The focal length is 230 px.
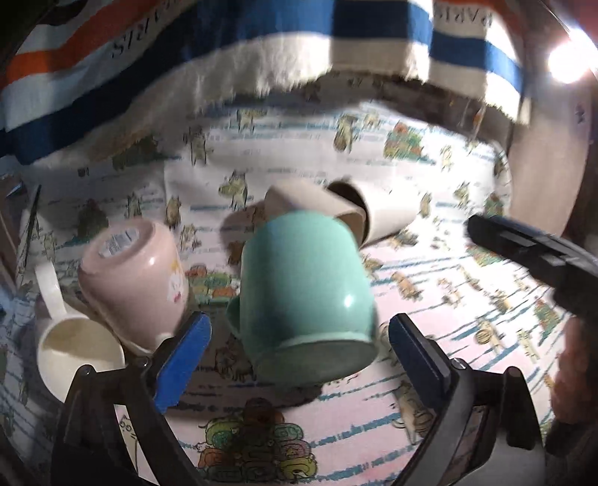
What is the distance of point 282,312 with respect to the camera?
0.097 meters

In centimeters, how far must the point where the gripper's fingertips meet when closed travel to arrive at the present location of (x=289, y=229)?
4.7

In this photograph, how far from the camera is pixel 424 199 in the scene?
1.107ft

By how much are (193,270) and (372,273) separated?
0.636 ft

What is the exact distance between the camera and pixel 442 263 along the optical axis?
251 millimetres

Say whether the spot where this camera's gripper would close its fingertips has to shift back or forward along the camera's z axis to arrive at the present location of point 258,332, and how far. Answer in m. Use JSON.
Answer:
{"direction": "back", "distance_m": 0.032}

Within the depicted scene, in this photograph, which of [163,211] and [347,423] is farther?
[163,211]

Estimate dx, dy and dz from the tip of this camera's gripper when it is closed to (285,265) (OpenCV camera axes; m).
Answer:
(-0.006, -0.027, -0.018)

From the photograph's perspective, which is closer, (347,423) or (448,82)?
(347,423)

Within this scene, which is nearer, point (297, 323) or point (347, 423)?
point (297, 323)

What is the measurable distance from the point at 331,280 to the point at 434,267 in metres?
0.206

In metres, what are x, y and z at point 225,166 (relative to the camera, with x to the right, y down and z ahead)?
(-0.093, -0.107, 0.270)

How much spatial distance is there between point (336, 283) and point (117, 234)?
0.494ft

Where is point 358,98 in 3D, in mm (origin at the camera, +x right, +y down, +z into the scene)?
(111, -275, 343)

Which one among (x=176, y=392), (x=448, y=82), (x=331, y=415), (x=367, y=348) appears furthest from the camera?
(x=448, y=82)

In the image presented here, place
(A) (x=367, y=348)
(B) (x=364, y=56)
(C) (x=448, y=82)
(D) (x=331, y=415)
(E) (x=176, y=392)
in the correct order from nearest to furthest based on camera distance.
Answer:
(E) (x=176, y=392)
(A) (x=367, y=348)
(D) (x=331, y=415)
(B) (x=364, y=56)
(C) (x=448, y=82)

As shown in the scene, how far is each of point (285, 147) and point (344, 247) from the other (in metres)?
0.198

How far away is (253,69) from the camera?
0.456 feet

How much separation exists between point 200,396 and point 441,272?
27.7cm

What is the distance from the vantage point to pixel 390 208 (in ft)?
0.780

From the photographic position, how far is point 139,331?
4.69 inches

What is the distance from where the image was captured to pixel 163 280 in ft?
0.405

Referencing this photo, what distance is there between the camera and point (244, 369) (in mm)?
150

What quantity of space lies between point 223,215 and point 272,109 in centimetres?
15.3

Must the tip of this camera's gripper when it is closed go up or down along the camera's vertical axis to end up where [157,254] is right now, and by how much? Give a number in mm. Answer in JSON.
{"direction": "up", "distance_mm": 32}

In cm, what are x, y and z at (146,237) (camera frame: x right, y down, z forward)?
(-9.7, -0.8, 12.4)

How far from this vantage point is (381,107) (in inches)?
13.05
